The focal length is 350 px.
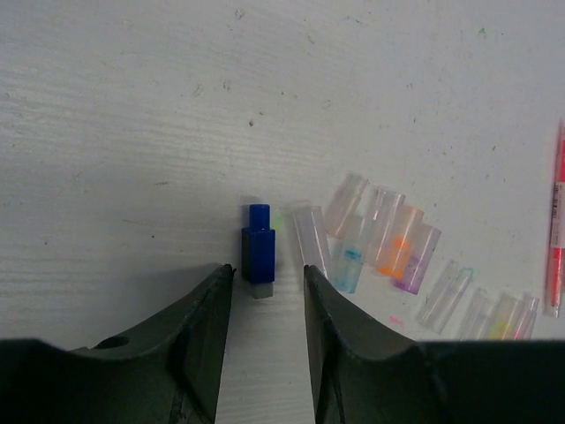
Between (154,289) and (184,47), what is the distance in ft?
0.320

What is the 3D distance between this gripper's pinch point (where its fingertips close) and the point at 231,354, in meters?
0.044

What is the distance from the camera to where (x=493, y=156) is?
0.217 m

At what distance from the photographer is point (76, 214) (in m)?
0.125

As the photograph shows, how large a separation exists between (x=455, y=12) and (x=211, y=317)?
8.16 inches

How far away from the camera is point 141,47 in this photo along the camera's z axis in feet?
0.423

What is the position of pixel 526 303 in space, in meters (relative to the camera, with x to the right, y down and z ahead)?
(0.173, 0.064, 0.247)

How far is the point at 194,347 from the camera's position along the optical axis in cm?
8.2

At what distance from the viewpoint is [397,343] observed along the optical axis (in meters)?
0.072

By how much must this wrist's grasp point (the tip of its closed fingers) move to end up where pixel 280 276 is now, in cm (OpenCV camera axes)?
(0.4, 0.4, 1.4)

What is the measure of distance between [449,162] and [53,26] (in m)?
0.198

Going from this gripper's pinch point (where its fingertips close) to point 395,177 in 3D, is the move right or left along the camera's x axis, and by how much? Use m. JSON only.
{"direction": "right", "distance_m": 0.066}

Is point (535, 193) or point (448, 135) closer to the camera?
point (448, 135)

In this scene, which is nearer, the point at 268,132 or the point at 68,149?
the point at 68,149

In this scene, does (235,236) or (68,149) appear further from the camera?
(235,236)

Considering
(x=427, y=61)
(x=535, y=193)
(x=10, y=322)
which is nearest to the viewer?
(x=10, y=322)

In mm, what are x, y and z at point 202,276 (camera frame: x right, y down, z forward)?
(-37, 26, 147)

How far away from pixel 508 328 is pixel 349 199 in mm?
166

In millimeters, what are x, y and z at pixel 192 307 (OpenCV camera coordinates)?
(-27, 26, 96)

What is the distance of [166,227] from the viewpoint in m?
0.139

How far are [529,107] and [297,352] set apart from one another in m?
0.218

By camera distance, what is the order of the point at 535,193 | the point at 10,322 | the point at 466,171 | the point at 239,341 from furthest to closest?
the point at 535,193 → the point at 466,171 → the point at 239,341 → the point at 10,322

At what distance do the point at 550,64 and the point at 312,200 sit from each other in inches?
8.04

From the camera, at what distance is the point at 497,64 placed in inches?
8.31

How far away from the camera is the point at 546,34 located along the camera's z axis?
0.747 feet

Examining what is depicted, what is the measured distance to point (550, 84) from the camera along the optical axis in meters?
0.235

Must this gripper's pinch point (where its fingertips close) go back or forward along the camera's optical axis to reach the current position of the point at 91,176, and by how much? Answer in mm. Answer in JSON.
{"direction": "back", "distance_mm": 22}
